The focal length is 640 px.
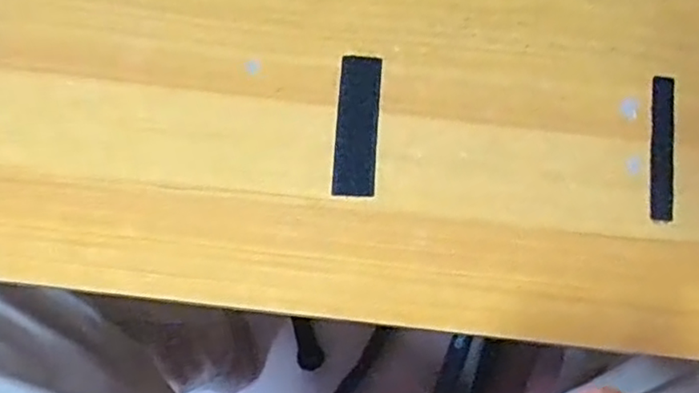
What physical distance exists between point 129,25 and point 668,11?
0.884 feet

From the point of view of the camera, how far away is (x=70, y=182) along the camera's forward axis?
29.9 cm

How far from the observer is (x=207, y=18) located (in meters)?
0.323

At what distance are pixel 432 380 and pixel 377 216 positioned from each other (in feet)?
1.664

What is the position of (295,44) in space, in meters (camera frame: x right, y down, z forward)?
(-0.027, -0.075, 0.317)

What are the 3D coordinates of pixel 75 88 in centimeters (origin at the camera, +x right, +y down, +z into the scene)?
(-13.1, -5.2, 30.8)

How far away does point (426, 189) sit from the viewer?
0.299 m

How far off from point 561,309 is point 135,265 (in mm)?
191

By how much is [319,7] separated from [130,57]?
0.316ft

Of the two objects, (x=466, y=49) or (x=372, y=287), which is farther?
(x=466, y=49)

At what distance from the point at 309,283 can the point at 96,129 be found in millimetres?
127

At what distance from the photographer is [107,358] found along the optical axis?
0.379 meters

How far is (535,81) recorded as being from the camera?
0.316m

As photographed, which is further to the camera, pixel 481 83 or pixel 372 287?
pixel 481 83

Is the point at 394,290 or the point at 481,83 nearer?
the point at 394,290

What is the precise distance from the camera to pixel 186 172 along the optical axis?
304 millimetres

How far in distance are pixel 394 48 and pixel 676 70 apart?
13.7 centimetres

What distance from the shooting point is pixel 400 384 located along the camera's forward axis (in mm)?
755

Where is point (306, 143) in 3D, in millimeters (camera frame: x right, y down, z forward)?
(-20, -25, 302)

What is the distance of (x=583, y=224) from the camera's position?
297mm

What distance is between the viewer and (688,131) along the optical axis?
0.998 ft
